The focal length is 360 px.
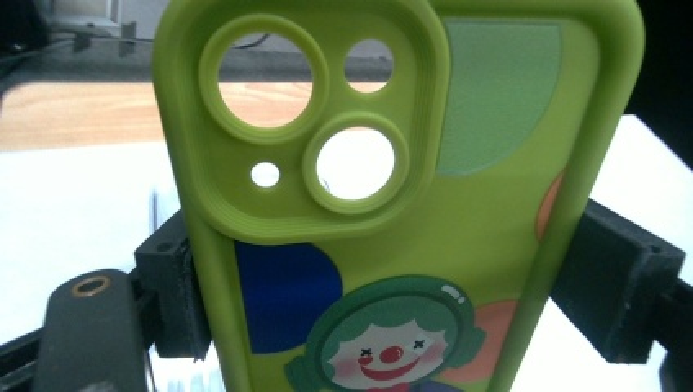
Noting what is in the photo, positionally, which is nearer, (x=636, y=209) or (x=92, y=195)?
(x=92, y=195)

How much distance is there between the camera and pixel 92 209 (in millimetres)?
252

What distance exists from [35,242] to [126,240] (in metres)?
0.053

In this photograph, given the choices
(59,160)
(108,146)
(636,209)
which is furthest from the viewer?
(636,209)

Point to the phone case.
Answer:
[393, 203]

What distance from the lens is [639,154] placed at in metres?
0.496

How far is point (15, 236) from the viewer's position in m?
0.229

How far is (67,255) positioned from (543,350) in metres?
0.355

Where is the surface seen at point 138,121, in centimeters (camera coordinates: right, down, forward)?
(-18.7, -6.7, 31.7)

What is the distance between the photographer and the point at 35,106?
0.968 feet

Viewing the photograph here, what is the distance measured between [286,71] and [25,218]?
1.407m

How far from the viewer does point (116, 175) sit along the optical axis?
0.887 feet

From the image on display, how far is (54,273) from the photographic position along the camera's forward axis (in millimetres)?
223

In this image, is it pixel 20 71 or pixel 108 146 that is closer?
pixel 108 146

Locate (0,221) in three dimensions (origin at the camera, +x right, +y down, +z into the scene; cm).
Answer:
(-22.7, 1.6, 23.2)

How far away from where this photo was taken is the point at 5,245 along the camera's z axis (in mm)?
225

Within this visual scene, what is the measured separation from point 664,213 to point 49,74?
1.552 meters

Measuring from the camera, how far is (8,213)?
9.28 inches
